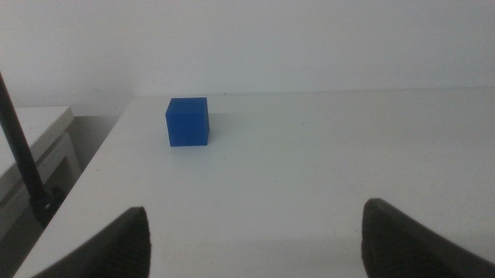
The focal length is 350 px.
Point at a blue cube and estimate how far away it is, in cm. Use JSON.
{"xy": [188, 121], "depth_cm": 47.1}
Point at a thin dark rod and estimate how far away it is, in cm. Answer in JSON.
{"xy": [22, 167], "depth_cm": 45.0}
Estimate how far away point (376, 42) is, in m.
0.606
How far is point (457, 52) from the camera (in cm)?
61.1
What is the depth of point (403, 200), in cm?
37.8
